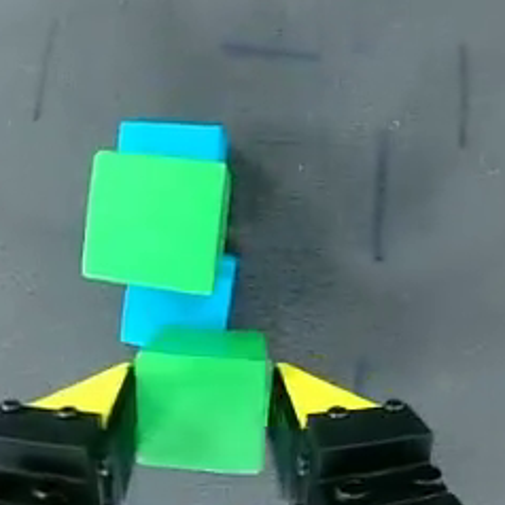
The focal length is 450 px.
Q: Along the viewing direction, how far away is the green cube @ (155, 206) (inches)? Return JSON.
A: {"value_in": 3.8}
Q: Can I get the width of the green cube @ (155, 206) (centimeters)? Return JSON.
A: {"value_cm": 3.0}
